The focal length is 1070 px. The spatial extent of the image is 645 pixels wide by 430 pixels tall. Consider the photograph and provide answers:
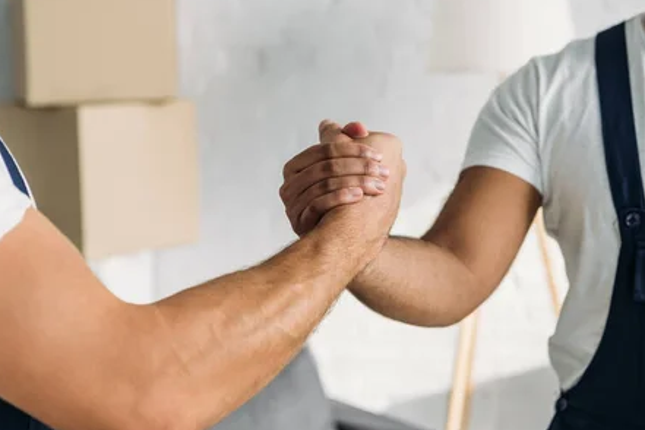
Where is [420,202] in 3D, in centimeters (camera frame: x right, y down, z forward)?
(31, -4, 337)

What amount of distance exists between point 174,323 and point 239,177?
2.19m

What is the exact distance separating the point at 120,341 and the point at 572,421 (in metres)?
0.74

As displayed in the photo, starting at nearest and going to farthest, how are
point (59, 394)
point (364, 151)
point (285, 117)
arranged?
point (59, 394) < point (364, 151) < point (285, 117)

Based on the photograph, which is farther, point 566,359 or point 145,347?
point 566,359

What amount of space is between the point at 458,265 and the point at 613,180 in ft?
0.81

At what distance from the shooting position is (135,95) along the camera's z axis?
8.72ft

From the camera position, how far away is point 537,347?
11.7 feet

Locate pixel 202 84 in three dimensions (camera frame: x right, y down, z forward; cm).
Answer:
(-34, -38, 308)

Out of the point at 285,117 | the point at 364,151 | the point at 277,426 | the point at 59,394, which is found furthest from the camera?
the point at 285,117

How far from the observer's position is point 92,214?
2.61 m

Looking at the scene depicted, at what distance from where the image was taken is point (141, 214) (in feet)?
8.94

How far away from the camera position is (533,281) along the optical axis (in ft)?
11.5

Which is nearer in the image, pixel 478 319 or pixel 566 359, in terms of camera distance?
pixel 566 359

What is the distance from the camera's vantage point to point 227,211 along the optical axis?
3.18m

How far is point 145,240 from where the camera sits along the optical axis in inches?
108

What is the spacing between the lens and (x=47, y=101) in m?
2.55

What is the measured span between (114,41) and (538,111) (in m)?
1.37

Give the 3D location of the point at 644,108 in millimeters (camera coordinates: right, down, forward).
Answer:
(443, -146, 1466)

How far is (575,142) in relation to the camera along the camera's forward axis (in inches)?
57.8

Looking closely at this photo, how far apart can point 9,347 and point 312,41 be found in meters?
2.36

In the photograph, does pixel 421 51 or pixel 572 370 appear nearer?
pixel 572 370

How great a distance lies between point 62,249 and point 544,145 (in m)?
0.79
